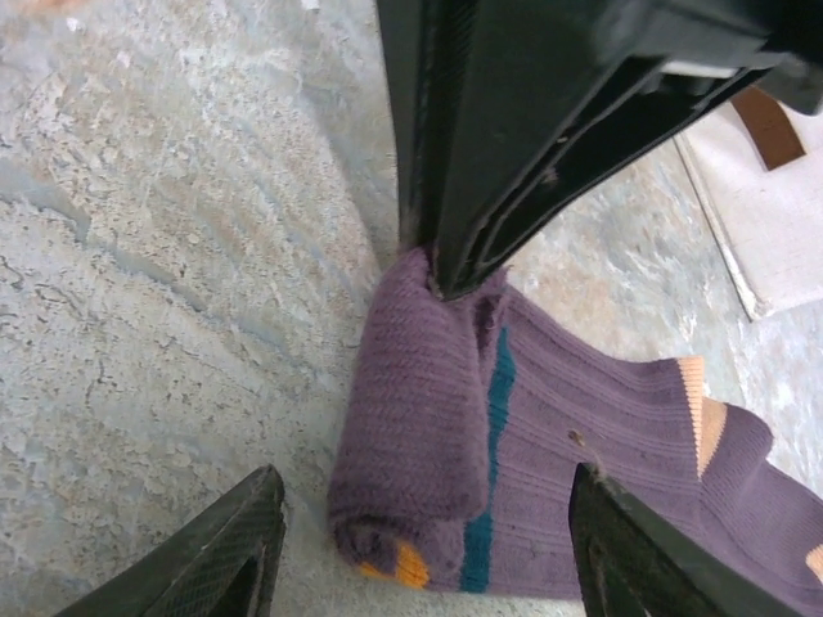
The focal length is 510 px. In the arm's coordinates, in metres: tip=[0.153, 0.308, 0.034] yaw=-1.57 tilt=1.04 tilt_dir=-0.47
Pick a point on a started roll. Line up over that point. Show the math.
Started roll: at (412, 411)
Going straight down, the gripper lands at: (420, 493)
Offset right in the image ≈ -0.001 m
Offset up in the image ≈ 0.016 m
Image right, in the arm's axes = (cos(yaw), sin(yaw)) = (cos(-1.57), sin(-1.57)) = (0.001, -1.000)
Image up, in the arm's axes = (-sin(yaw), cos(yaw)) = (1.000, 0.001)
Move = offset right · image right + offset up · image up = -0.001 · (0.001, -1.000) + 0.016 · (1.000, 0.001) = (0.016, 0.001) m
New position = tip + move = (0.153, 0.308) + (0.016, 0.001) = (0.169, 0.309) m
Distance to move = √(0.016² + 0.001²) = 0.016 m
Lined up before moving (within 0.02 m)? 0.016 < 0.02, so yes
